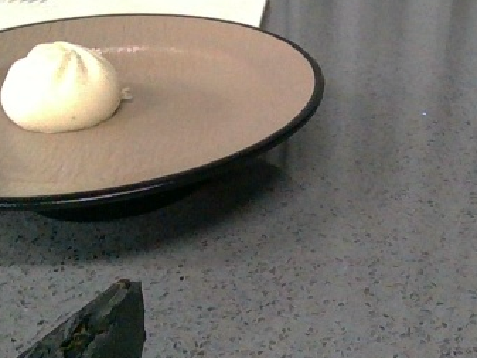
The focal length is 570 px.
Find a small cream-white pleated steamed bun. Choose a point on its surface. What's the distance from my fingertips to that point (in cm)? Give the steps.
Where the fingertips would meet: at (359, 297), depth ≈ 10.0 cm
Small cream-white pleated steamed bun: at (61, 87), depth ≈ 27.1 cm
Ahead = object depth - fingertip depth = 27.1 - 10.0 = 17.1 cm
Right of the fingertips ≈ -13.0 cm
Down from the fingertips ≈ -6.3 cm
Total distance = sqrt(ahead^2 + right^2 + down^2) = sqrt(17.1^2 + (-13.0)^2 + (-6.3)^2) = 22.4 cm
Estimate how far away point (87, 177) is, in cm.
24.5
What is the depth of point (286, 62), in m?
0.315
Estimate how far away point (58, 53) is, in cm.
27.6
